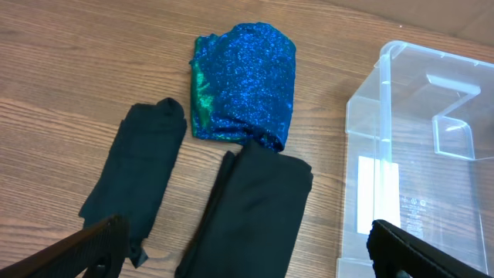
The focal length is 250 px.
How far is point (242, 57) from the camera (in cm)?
38.0
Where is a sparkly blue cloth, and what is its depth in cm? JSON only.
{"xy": [242, 62], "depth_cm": 37.7}
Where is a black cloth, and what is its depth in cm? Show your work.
Location: (126, 195)
Edge pixels: (103, 167), (166, 186)
Span in pixels = sqrt((166 - 103)^2 + (186 - 167)^2) = 66 px
Real span: about 9.0 cm
Depth = focal length * real span / span in pixels = 250 * 9.0 / 66 = 34.1 cm
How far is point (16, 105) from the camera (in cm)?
39.0
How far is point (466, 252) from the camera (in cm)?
39.9
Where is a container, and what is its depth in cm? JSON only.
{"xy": [421, 103], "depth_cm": 43.0}
